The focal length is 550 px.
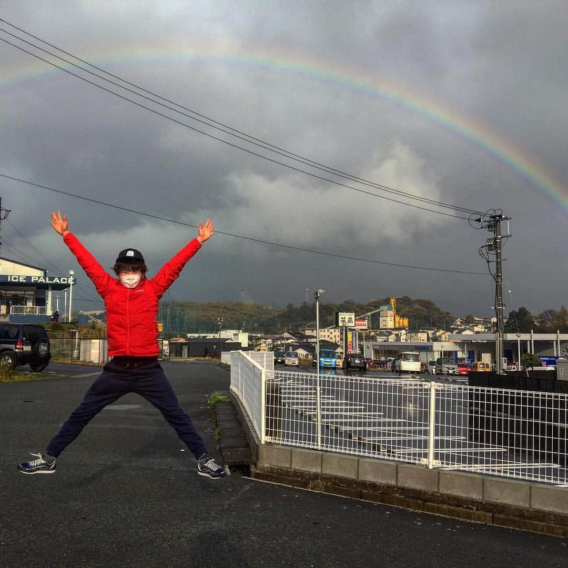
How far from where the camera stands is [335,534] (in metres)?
4.27

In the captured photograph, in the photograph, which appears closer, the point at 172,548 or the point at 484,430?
the point at 172,548

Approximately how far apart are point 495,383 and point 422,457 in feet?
23.0

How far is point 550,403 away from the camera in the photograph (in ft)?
17.2

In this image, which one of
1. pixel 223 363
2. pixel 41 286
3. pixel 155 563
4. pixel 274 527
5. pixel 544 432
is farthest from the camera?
pixel 41 286

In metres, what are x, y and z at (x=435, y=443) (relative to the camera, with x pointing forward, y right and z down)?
(5.68, 1.57, 1.64)

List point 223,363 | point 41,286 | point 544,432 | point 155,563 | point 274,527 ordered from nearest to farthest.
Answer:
point 155,563
point 274,527
point 544,432
point 223,363
point 41,286

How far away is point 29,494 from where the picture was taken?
4840 millimetres

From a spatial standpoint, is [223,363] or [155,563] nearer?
[155,563]

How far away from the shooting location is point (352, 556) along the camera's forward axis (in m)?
3.82

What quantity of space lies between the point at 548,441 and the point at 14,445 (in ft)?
20.3

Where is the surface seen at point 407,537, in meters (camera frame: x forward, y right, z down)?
(4.33, 0.97, 2.00)

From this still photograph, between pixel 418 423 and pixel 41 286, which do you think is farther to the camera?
pixel 41 286

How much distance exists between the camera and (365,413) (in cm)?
591

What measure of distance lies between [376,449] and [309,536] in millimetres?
1860

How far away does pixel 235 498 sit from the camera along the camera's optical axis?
5062 mm

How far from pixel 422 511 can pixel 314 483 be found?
1130mm

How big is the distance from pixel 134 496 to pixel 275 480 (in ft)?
5.15

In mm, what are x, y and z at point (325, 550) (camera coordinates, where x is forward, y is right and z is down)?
(3891, 292, 1886)

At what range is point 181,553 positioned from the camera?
3.68 metres

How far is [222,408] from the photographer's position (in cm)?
1101

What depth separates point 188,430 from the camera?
465cm

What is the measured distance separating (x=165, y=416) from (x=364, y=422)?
7.75ft
